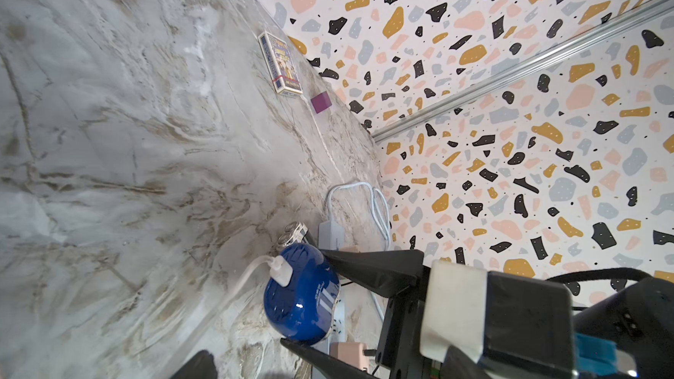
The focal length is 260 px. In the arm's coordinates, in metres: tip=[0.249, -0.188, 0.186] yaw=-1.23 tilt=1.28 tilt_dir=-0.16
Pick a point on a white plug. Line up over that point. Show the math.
White plug: at (282, 272)
Where the gripper would land: (114, 367)
Error right in the image ≈ 0.017 m
Error up in the image ≈ 0.044 m
Image right, in the arm's axes = (cos(yaw), sin(yaw)) = (cos(-1.23), sin(-1.23)) = (0.334, -0.942)
Image up, in the arm's axes = (-sin(yaw), cos(yaw)) = (0.942, 0.334)
Move = error right × image right + error up × image up = 0.017 × (0.334, -0.942) + 0.044 × (0.942, 0.334) = (0.047, -0.001) m
Goal = tip + move = (0.249, -0.188) + (0.047, -0.001) = (0.296, -0.189) m
Distance to move = √(0.047² + (-0.001)²) = 0.047 m
Lined up before moving (within 0.02 m)? 0.047 ≥ 0.02, so no
